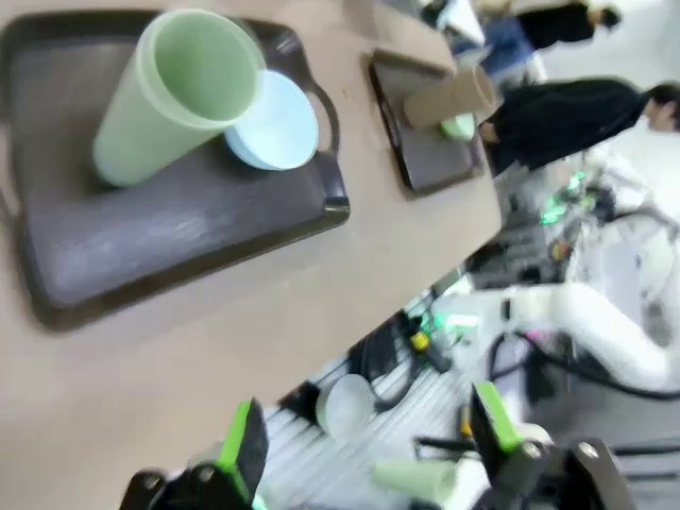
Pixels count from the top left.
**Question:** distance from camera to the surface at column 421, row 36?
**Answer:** 0.822 metres.

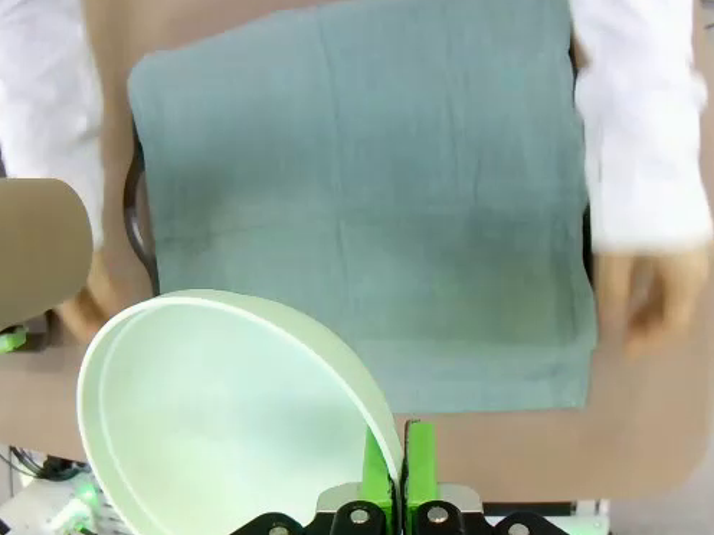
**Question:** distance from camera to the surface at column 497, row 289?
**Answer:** 0.411 metres.

